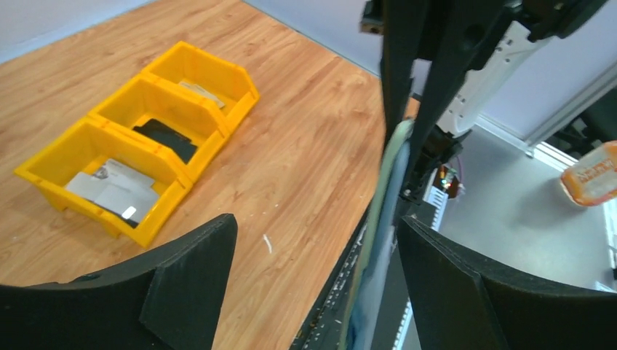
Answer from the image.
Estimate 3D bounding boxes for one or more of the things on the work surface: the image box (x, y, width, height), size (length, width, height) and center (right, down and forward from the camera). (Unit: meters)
- yellow plastic bin: [15, 118, 177, 129], [0.183, 0.127, 0.080], [-0.284, 0.015, 0.459] m

